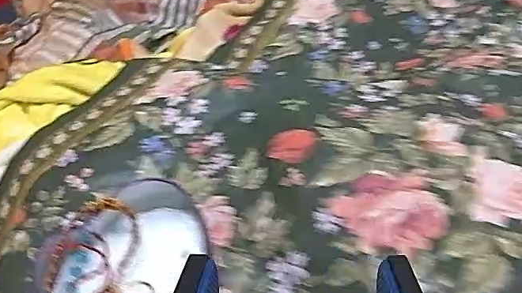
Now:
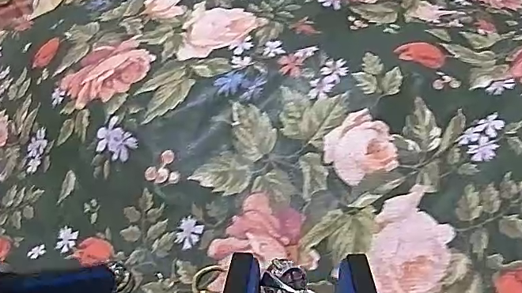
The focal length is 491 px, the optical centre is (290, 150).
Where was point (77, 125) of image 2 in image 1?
[361, 269]
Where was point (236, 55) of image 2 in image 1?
out of view
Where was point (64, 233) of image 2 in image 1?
out of view
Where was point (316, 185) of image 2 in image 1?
out of view
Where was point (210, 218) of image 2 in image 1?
out of view
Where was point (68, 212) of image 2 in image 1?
out of view
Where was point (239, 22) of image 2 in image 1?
out of view
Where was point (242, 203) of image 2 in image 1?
out of view
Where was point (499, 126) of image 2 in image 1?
out of view
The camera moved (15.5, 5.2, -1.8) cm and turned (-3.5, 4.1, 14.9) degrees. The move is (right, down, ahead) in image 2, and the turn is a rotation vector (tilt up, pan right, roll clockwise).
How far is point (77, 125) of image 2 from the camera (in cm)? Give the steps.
In image 1: (361, 269)
Lens distortion: too large to triangulate
Depth ≈ 26.5 cm
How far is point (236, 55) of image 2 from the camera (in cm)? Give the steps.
In image 1: out of view, so can't triangulate
Depth ≈ 27.9 cm
